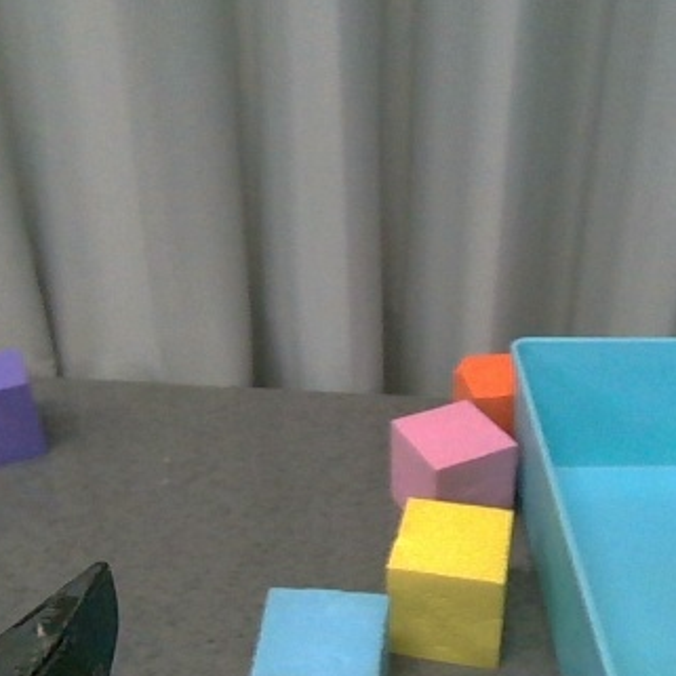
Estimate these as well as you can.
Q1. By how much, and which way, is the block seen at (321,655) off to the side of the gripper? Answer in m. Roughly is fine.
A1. 0.03 left

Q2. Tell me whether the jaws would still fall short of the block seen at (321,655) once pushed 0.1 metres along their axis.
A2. yes

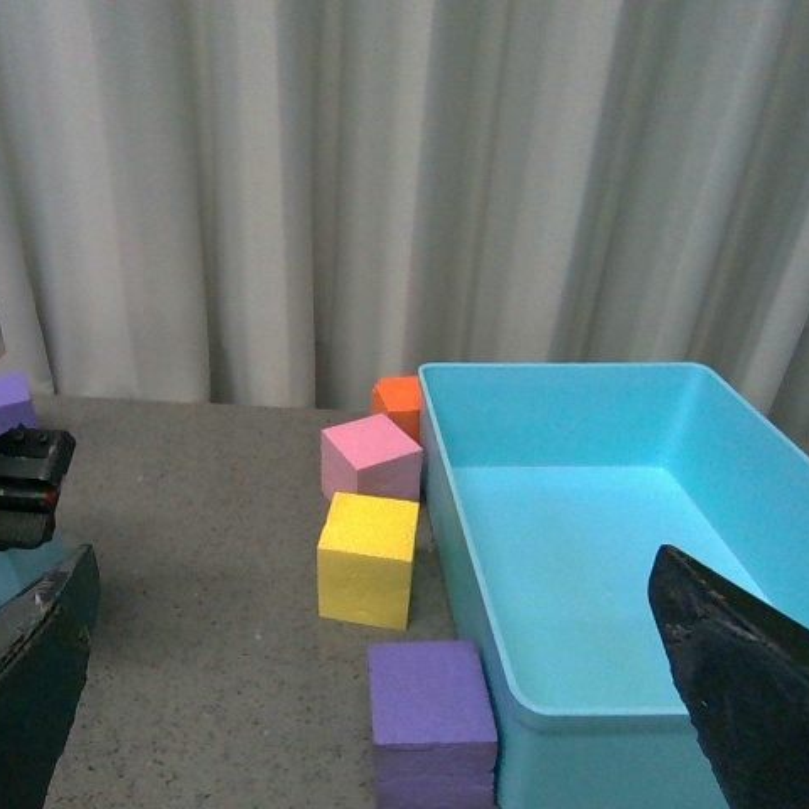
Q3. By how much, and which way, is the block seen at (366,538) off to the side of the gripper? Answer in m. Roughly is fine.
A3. 0.03 right

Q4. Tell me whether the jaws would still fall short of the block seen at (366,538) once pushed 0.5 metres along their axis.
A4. no

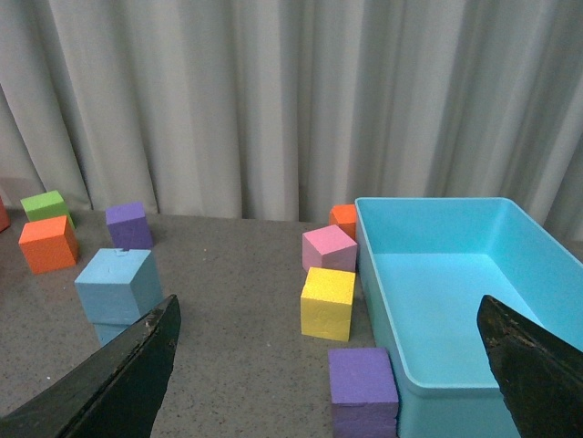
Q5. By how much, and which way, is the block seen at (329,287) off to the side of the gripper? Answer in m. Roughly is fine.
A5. 0.04 right

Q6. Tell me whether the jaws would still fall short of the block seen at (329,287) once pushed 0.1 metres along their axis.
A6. yes

